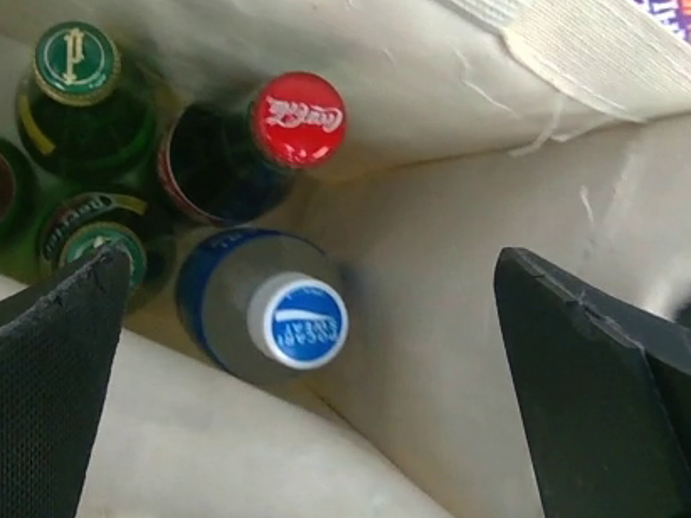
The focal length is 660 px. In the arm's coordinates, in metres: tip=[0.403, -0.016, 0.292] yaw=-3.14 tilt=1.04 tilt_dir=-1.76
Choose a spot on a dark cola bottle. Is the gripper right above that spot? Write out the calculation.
Dark cola bottle: at (227, 158)
Going straight down, the gripper lands at: (234, 262)
Error right in the image ≈ -0.006 m
Error up in the image ≈ 0.037 m
Image right, in the arm's axes = (cos(yaw), sin(yaw)) = (cos(-3.14), sin(-3.14)) = (-1.000, -0.002)
Image up, in the arm's axes = (-sin(yaw), cos(yaw)) = (0.002, -1.000)
Move = error right · image right + error up · image up = -0.006 · (-1.000, -0.002) + 0.037 · (0.002, -1.000) = (0.006, -0.037) m
Target = tip + move = (0.403, -0.016) + (0.006, -0.037) = (0.409, -0.053) m
Distance to move = √(0.006² + (-0.037)²) = 0.037 m
Lined up (within 0.02 m)? 0.037 ≥ 0.02, so no
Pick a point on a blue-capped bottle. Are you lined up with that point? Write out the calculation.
Blue-capped bottle: at (261, 308)
Going straight down, the gripper lands at: (234, 262)
Error right in the image ≈ 0.003 m
Error up in the image ≈ -0.016 m
Image right, in the arm's axes = (cos(yaw), sin(yaw)) = (cos(-3.14), sin(-3.14)) = (-1.000, -0.002)
Image up, in the arm's axes = (-sin(yaw), cos(yaw)) = (0.002, -1.000)
Move = error right · image right + error up · image up = 0.003 · (-1.000, -0.002) + (-0.016) · (0.002, -1.000) = (-0.003, 0.016) m
Target = tip + move = (0.403, -0.016) + (-0.003, 0.016) = (0.400, 0.000) m
Distance to move = √((-0.003)² + 0.016²) = 0.016 m
Lined up (within 0.02 m)? 0.016 < 0.02, so yes
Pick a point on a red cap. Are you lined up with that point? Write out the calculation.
Red cap: at (300, 111)
Going straight down, the gripper lands at: (234, 262)
Error right in the image ≈ 0.003 m
Error up in the image ≈ 0.040 m
Image right, in the arm's axes = (cos(yaw), sin(yaw)) = (cos(-3.14), sin(-3.14)) = (-1.000, -0.002)
Image up, in the arm's axes = (-sin(yaw), cos(yaw)) = (0.002, -1.000)
Move = error right · image right + error up · image up = 0.003 · (-1.000, -0.002) + 0.040 · (0.002, -1.000) = (-0.003, -0.040) m
Target = tip + move = (0.403, -0.016) + (-0.003, -0.040) = (0.400, -0.056) m
Distance to move = √((-0.003)² + (-0.040)²) = 0.040 m
Lined up (within 0.02 m)? 0.040 ≥ 0.02, so no
